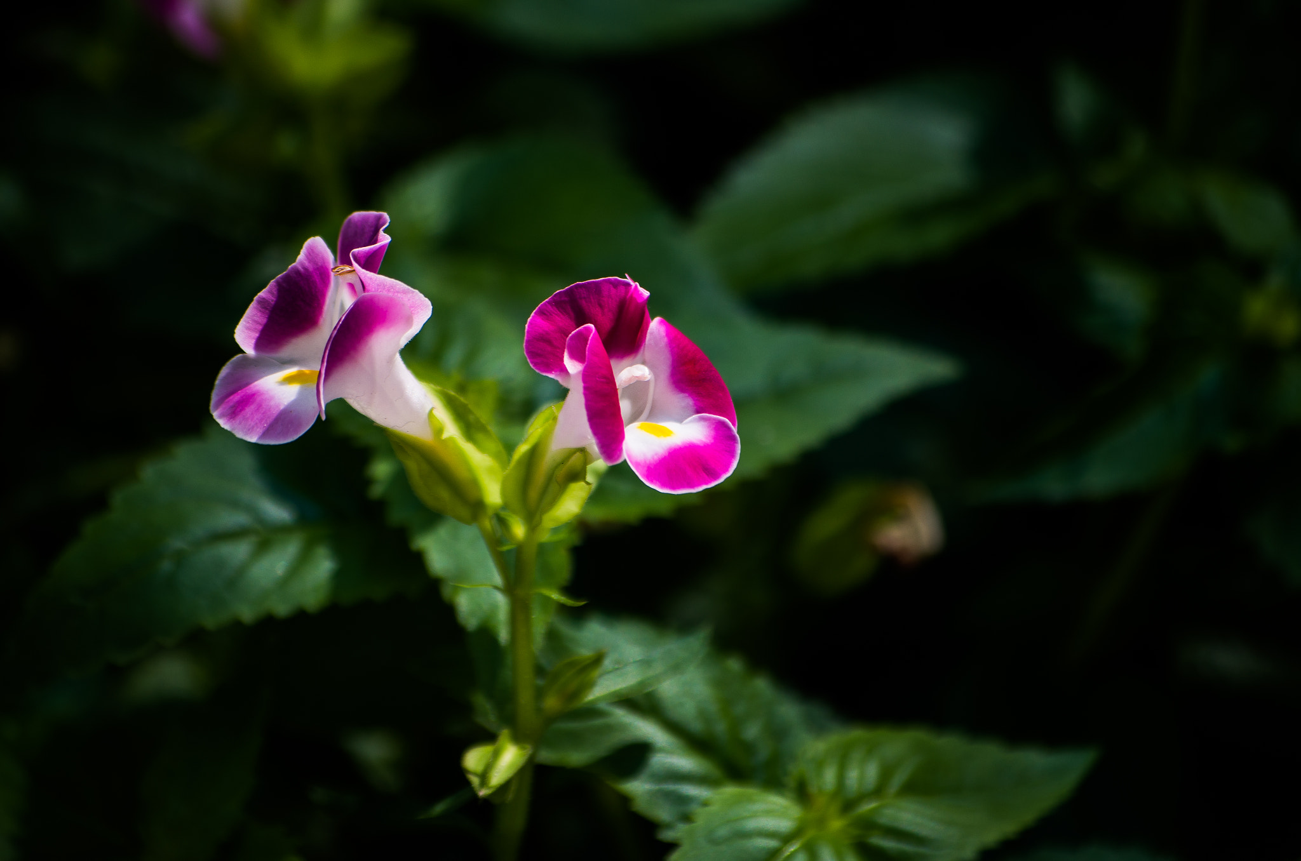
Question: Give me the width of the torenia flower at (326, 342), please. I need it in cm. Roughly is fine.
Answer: 3 cm.

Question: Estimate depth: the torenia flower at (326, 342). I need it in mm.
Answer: 177 mm.

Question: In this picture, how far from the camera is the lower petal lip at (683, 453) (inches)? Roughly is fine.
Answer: 7 in.

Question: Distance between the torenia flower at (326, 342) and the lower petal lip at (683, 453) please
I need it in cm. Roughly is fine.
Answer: 5 cm.

